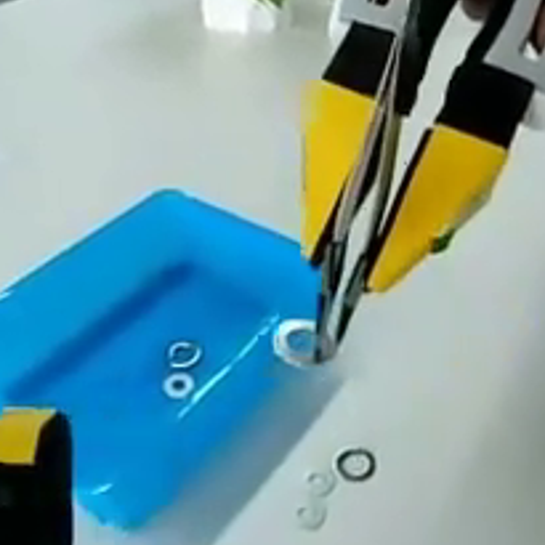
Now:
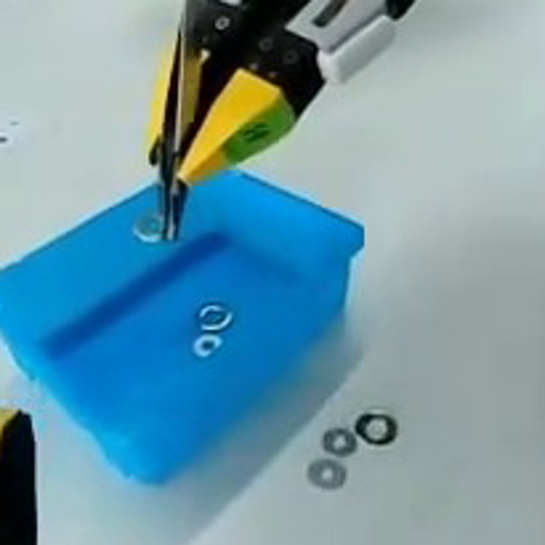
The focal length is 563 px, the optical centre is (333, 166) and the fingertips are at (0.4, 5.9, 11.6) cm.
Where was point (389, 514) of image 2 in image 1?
out of view
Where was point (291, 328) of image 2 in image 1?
[262, 363]
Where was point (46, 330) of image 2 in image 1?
[13, 375]
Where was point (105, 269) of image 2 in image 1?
[69, 308]
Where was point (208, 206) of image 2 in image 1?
[168, 234]
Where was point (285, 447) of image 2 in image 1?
[264, 487]
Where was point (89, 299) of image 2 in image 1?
[55, 339]
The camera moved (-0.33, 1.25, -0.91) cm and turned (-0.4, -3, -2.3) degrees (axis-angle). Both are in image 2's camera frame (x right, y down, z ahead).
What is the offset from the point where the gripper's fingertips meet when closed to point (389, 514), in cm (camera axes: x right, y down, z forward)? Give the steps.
Same point in image 1: out of view, so can't triangulate
Estimated depth ≈ 20.1 cm
Right of the camera ≈ 2.3 cm
Down from the camera ≈ 14.5 cm
From the fingertips = (right, down, depth) - fingertips = (2.3, 14.5, 20.1) - (0.4, 5.9, 11.6) = (1.9, 8.6, 8.5) cm
If I closed now, would that point be between the fingertips? no
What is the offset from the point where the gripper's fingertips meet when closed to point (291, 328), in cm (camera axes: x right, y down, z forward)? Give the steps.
Same point in image 1: (262, 363)
Lens distortion: too large to triangulate
Estimated depth ≈ 25.7 cm
Right of the camera ≈ -2.0 cm
Down from the camera ≈ 7.6 cm
From the fingertips = (right, down, depth) - fingertips = (-2.0, 7.6, 25.7) - (0.4, 5.9, 11.6) = (-2.4, 1.7, 14.1) cm
If I closed now, would that point be between the fingertips? no
